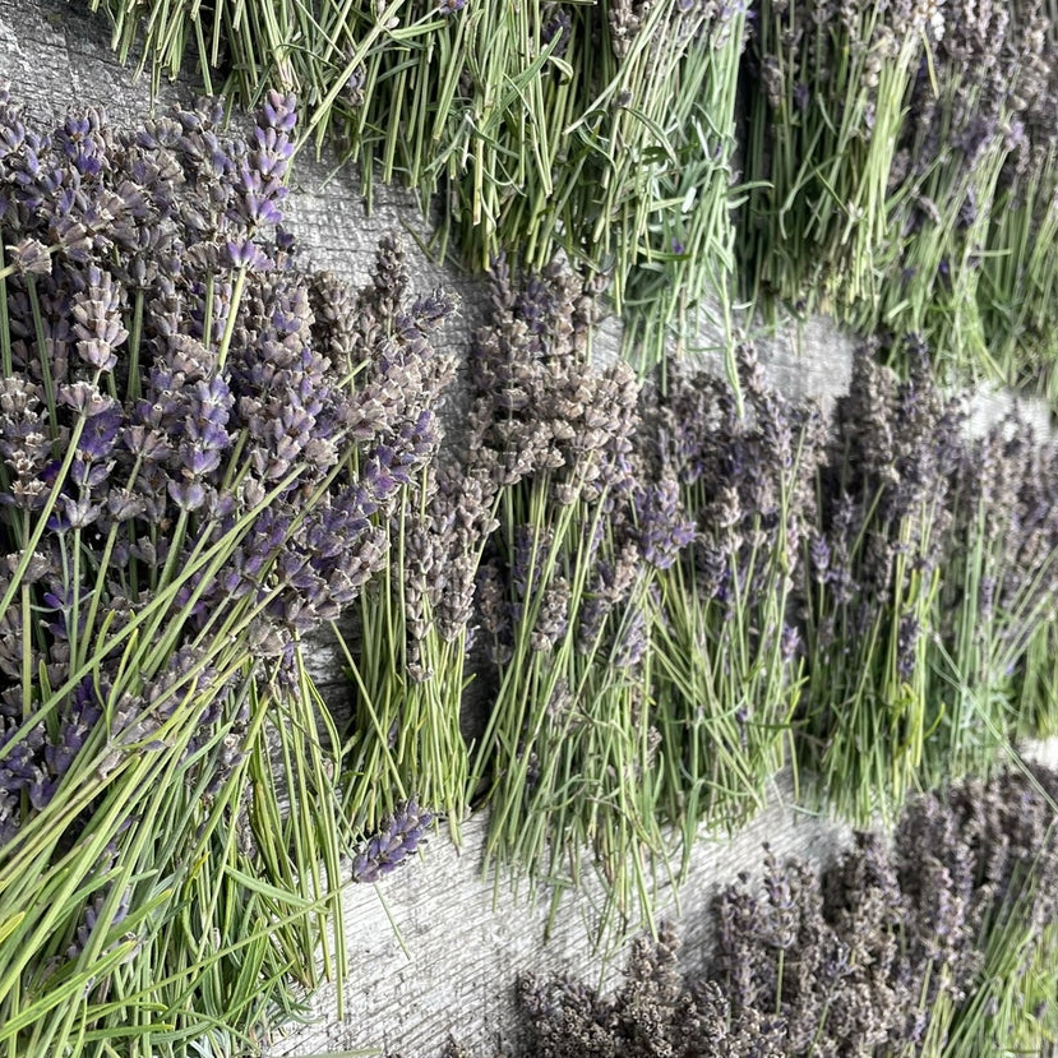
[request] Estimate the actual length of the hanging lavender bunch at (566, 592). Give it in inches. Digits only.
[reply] 8.7
